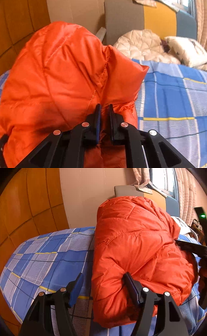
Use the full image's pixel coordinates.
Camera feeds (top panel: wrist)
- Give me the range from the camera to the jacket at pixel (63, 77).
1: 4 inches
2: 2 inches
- 1
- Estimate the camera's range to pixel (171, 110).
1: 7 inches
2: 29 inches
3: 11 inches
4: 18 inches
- 1
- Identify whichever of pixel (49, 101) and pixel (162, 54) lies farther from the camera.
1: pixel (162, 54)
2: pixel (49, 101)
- 1
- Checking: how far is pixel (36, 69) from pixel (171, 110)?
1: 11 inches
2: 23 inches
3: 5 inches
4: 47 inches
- 1
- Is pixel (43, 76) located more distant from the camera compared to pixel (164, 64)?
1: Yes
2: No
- 2
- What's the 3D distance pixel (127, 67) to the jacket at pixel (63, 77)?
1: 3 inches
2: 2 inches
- 1
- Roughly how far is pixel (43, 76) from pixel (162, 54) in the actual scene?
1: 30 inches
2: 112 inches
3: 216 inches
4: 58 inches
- 1
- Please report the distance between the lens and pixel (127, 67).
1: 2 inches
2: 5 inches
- 2
